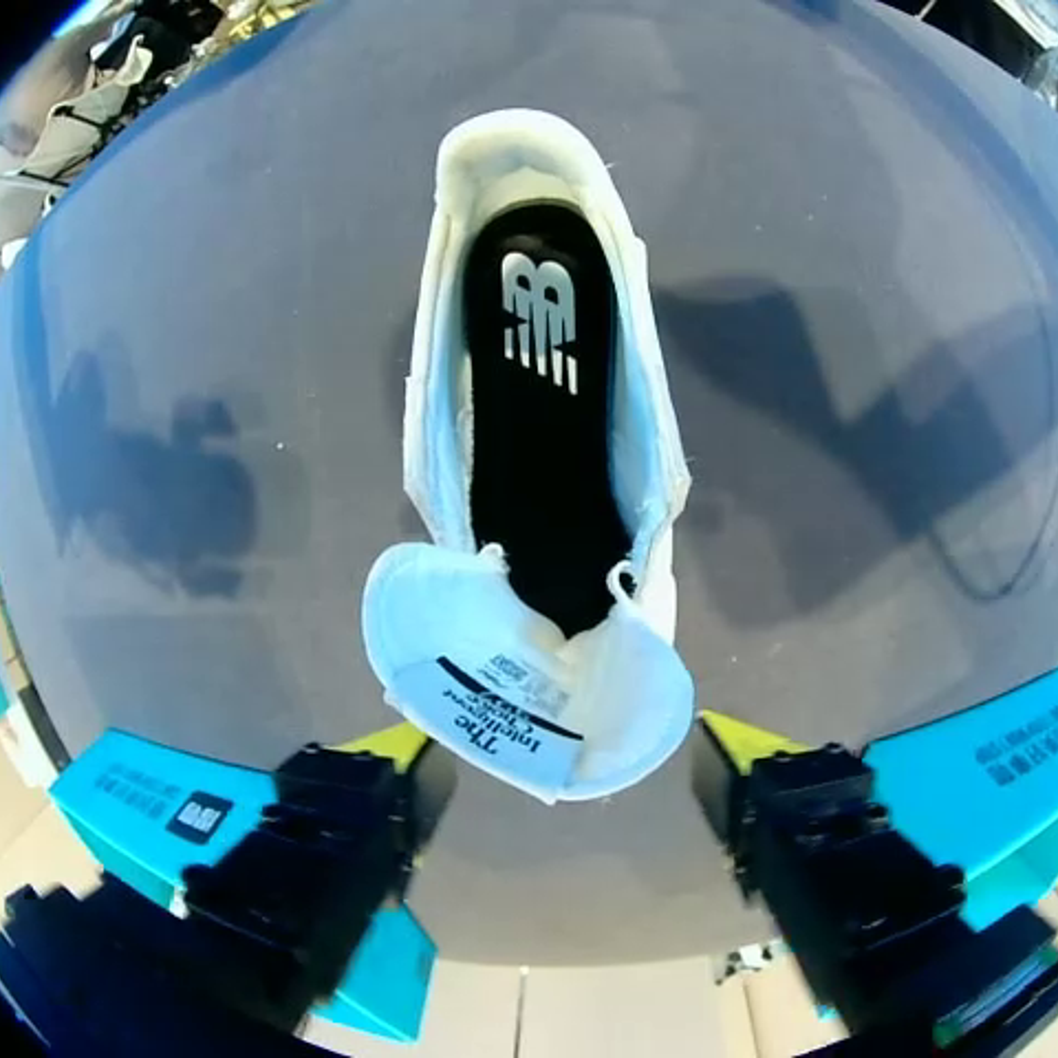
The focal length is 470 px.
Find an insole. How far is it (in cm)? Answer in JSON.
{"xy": [538, 285], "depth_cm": 16.3}
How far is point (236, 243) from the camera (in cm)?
18.9
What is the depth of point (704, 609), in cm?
24.5
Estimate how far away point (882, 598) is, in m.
0.243
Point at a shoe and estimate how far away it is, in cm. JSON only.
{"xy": [519, 331], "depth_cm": 17.2}
